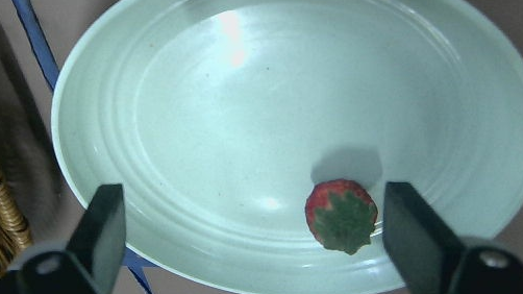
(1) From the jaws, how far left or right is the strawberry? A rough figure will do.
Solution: Right: 4 cm
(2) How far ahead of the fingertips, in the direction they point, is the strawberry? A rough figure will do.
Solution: Roughly 5 cm
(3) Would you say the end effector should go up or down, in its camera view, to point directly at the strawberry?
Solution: Down
